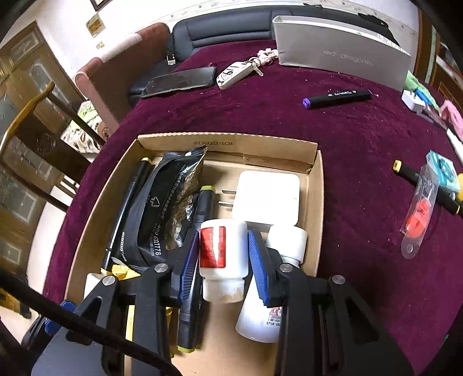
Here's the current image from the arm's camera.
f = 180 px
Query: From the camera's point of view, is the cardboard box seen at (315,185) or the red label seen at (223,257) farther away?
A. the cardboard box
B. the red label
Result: A.
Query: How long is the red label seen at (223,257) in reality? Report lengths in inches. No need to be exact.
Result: 1 inch.
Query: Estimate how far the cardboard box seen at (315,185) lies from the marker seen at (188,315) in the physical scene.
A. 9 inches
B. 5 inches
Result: B.
